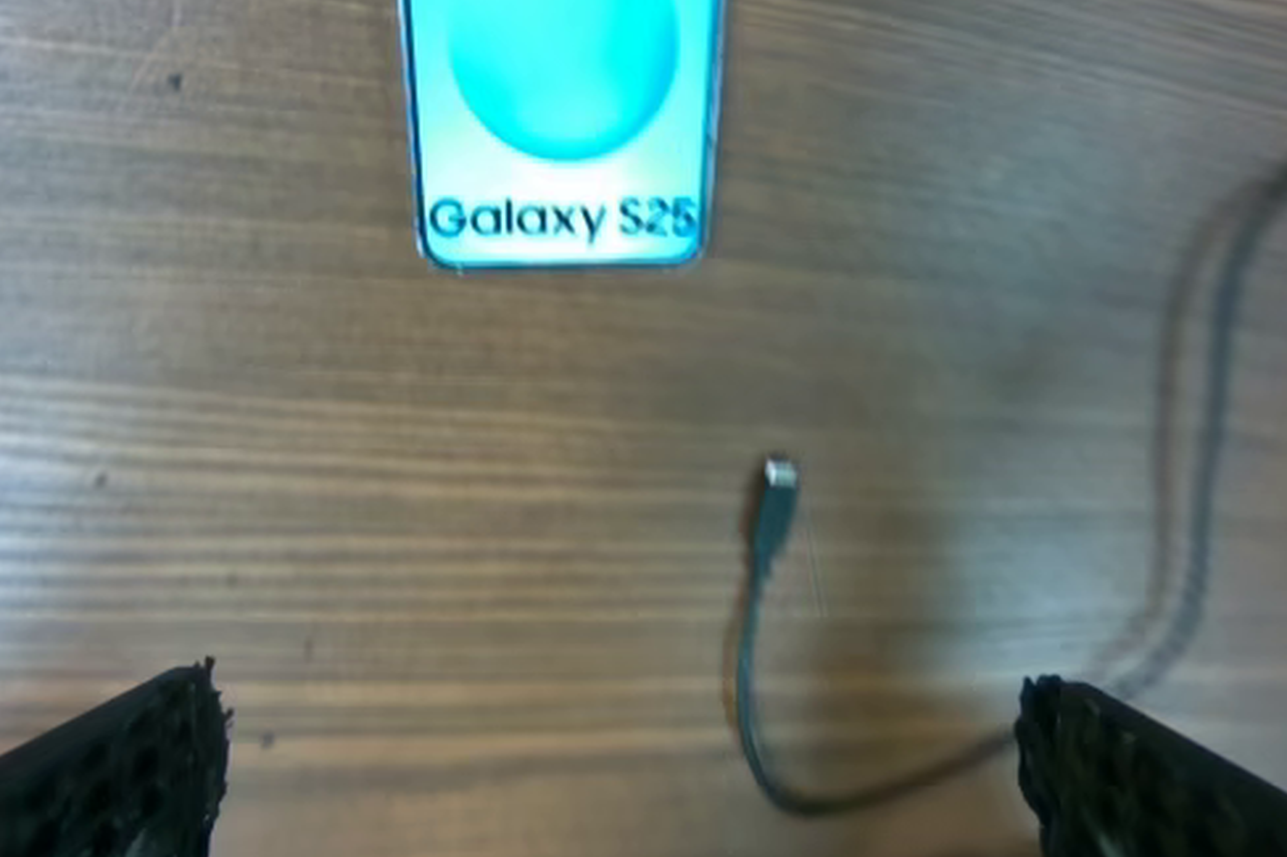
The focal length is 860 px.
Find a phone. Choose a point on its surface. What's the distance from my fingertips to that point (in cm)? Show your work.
Where the fingertips would meet: at (631, 721), depth ~ 9.5 cm
Phone: at (560, 30), depth ~ 18.6 cm
Forward = object depth - fingertip depth = 18.6 - 9.5 = 9.1 cm
Right of the fingertips ~ -1.6 cm
Down from the fingertips ~ -11.9 cm
Total distance = sqrt(forward**2 + right**2 + down**2) = sqrt(9.1**2 + (-1.6)**2 + (-11.9)**2) = 15.1 cm
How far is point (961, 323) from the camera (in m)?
0.250
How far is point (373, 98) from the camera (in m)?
0.192
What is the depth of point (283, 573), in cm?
24.0
